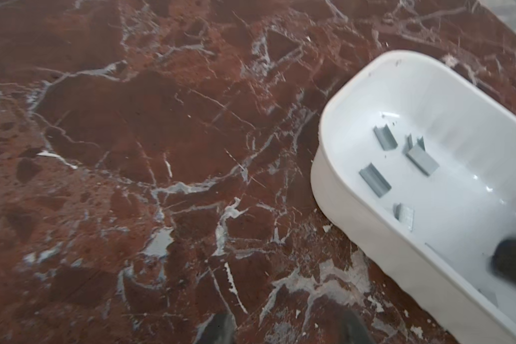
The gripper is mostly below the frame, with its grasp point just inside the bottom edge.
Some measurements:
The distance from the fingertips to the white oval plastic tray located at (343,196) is 5.1 inches.
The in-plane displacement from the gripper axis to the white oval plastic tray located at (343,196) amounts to 1.5 inches to the right and 1.7 inches down.
